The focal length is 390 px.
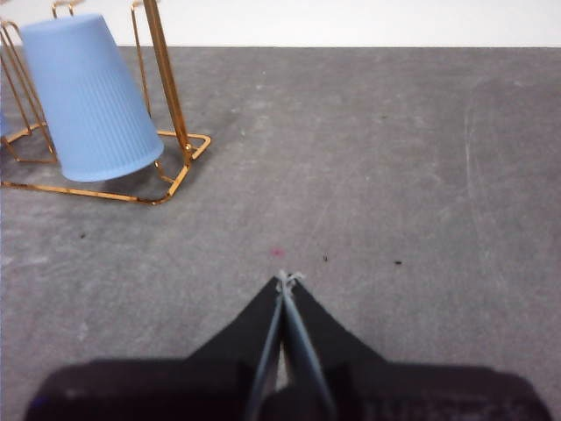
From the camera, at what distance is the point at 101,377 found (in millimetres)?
54

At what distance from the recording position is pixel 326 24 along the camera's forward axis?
0.678m

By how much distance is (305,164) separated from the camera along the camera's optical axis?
394mm

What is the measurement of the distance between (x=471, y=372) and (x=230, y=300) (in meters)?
0.220

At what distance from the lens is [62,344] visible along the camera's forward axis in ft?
0.795

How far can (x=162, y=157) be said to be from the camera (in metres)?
0.413

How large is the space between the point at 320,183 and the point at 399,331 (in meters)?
0.164

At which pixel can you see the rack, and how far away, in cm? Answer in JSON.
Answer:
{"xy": [166, 79], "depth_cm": 34.5}

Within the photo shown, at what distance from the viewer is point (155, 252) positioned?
303mm

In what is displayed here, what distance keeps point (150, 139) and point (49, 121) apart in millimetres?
70

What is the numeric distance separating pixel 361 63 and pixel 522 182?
13.80 inches

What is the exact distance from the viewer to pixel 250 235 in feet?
1.033

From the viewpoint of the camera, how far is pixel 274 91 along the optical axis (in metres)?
0.547

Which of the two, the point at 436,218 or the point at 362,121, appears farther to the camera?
the point at 362,121

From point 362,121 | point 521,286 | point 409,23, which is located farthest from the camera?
point 409,23

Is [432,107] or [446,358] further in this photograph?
[432,107]

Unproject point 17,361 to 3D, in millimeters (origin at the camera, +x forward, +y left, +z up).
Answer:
(233, 160, -90)

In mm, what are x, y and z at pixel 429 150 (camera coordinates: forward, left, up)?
(407, -145, 60)
